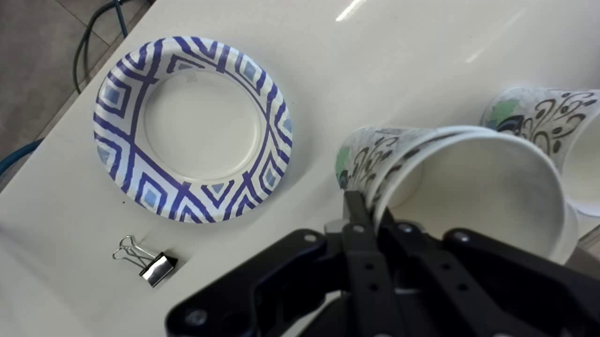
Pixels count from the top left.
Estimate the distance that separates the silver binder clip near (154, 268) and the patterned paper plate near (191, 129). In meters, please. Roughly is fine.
0.15
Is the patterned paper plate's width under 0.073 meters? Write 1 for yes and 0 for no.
0
